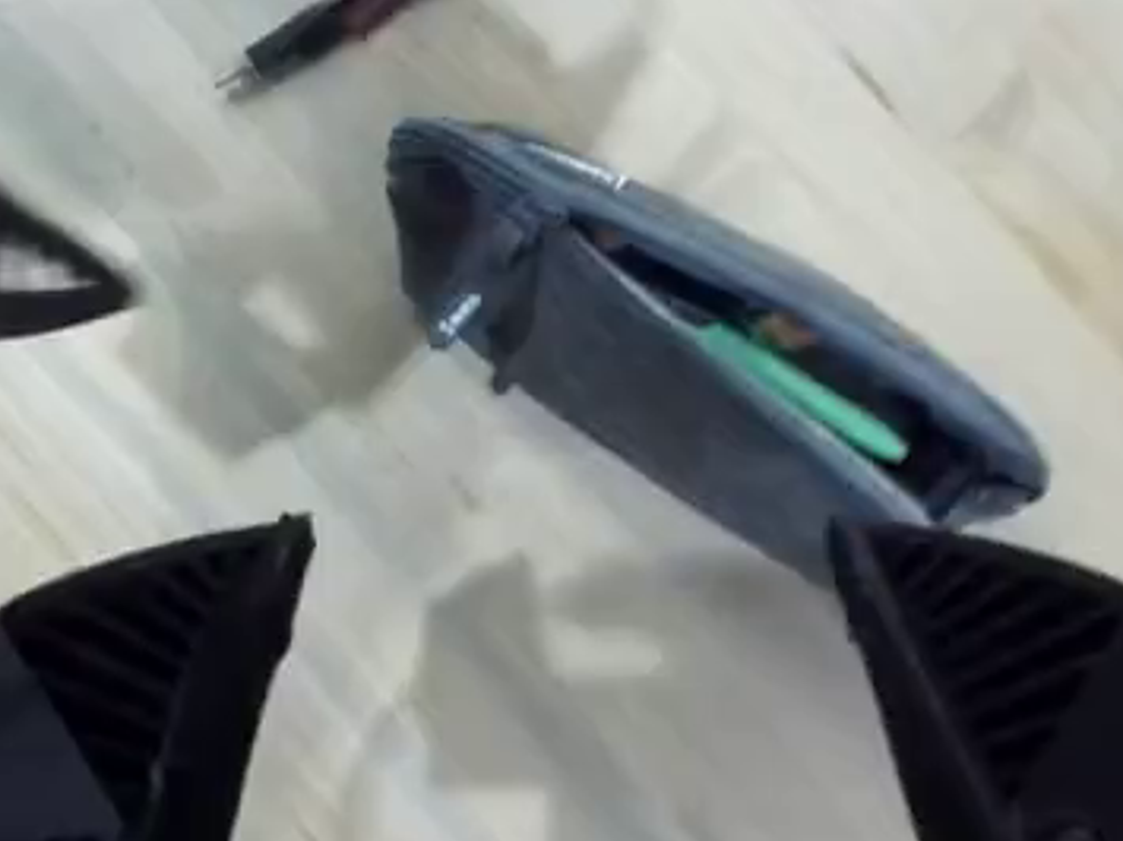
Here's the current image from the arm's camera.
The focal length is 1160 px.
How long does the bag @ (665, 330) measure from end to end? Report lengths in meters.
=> 0.228 m.
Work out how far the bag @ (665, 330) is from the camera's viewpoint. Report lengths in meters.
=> That's 0.336 m.
